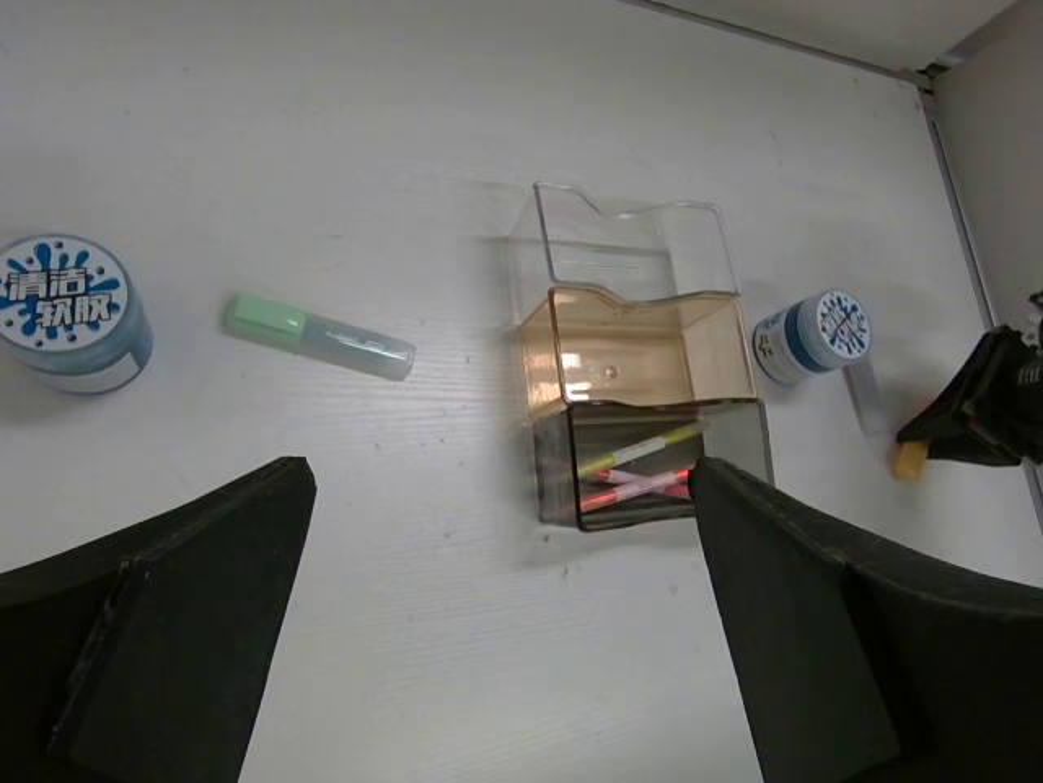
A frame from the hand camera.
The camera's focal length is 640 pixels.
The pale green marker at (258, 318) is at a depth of 38.5 cm.
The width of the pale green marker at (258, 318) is 2.6 cm.
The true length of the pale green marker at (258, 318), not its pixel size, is 11.6 cm.
